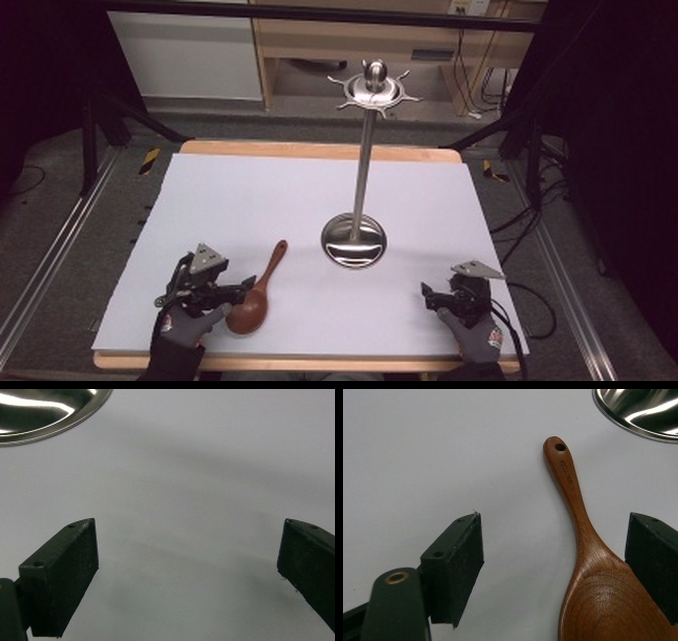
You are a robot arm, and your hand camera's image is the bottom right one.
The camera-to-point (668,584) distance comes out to 0.069 metres.
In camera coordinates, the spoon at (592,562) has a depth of 0.143 metres.
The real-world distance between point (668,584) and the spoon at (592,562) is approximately 0.075 metres.
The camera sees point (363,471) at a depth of 0.199 metres.
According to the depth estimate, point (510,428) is 0.228 metres from the camera.
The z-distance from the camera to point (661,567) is 0.072 metres.
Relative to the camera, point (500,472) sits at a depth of 0.196 metres.
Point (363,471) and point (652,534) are 0.216 metres apart.
